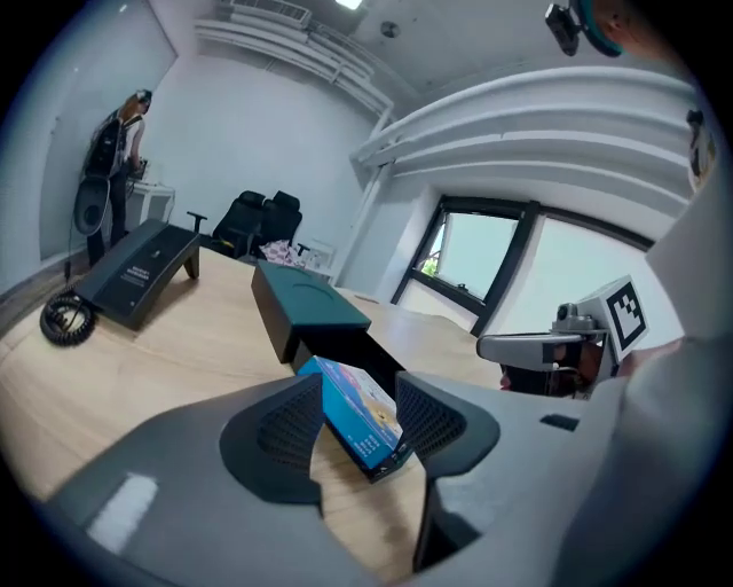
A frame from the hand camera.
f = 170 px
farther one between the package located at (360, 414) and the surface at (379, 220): surface at (379, 220)
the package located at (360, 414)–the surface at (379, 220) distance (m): 2.20
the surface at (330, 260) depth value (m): 2.50
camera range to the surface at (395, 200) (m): 1.91
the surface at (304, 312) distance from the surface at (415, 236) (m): 1.70
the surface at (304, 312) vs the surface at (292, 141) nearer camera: surface at (304, 312)
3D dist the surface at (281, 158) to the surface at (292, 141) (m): 0.28
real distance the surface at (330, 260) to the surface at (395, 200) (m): 1.24
